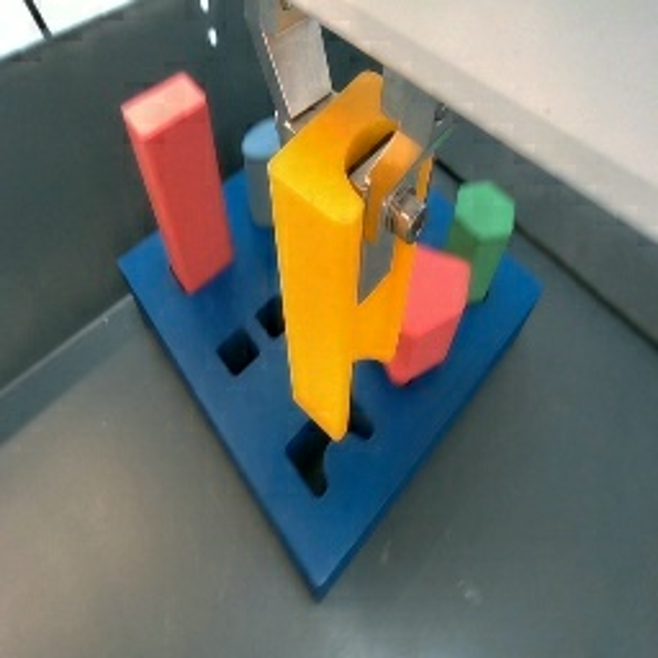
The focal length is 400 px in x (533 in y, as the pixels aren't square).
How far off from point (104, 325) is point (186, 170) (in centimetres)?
16.1

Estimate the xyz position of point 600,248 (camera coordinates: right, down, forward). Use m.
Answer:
(0.246, -0.054, 0.350)

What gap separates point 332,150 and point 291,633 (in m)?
0.219

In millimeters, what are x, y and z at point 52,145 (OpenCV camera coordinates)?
(-189, -97, 279)

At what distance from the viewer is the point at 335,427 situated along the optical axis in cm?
18.9

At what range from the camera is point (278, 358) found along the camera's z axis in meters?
0.269

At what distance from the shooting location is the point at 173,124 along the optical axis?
217 mm

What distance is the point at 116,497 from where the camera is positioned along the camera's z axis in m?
0.277

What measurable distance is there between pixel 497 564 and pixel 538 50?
0.263 meters

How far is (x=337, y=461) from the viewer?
0.239 meters

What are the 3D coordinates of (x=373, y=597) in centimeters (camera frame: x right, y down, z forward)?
(3.3, 12.8, 25.3)

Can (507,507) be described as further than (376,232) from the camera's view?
Yes

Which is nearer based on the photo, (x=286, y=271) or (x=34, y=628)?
(x=286, y=271)

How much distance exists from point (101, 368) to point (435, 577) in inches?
10.86

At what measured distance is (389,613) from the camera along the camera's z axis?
0.249 m

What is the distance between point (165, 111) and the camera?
0.217 m

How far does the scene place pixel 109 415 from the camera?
303 mm

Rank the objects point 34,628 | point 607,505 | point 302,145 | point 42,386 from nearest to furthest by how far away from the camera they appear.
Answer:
point 302,145 → point 34,628 → point 607,505 → point 42,386

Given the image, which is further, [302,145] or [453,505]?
[453,505]

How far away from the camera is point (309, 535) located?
221 millimetres

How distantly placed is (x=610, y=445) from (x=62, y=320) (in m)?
0.434

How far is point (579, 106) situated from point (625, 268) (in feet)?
1.168

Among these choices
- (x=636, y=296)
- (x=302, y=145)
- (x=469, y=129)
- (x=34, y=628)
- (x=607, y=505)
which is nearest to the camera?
(x=302, y=145)
